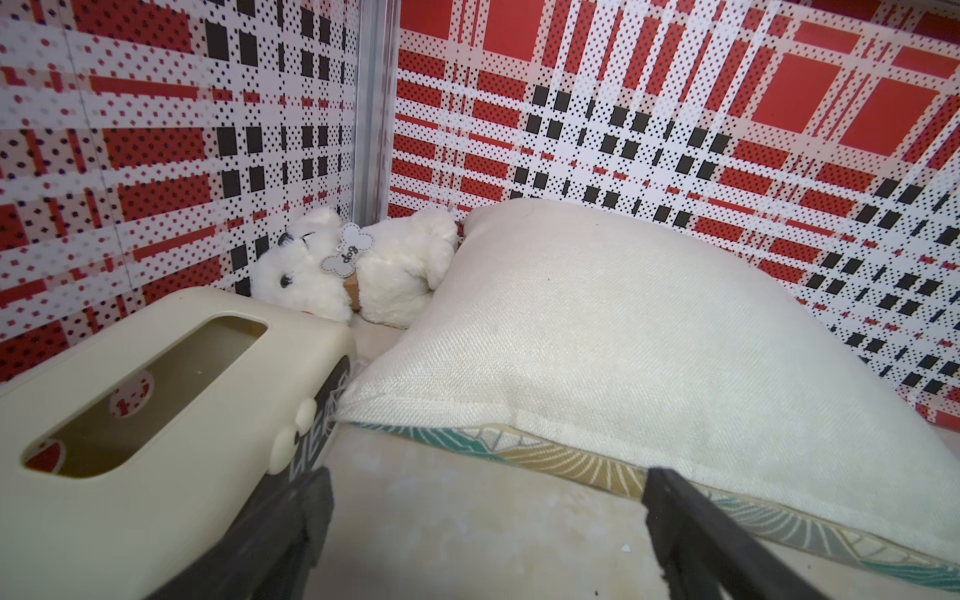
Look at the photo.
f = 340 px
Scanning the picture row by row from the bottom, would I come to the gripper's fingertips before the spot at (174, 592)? no
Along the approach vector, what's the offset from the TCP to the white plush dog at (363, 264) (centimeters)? 26.4
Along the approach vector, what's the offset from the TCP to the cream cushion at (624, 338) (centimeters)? 10.8
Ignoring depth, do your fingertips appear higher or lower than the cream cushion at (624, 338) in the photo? lower
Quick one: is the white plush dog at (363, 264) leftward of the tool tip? yes
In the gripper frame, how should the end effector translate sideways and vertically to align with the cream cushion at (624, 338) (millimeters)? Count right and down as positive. [+84, +25]
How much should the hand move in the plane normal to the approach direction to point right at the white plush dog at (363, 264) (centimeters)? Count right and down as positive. [-12.5, +4.2]
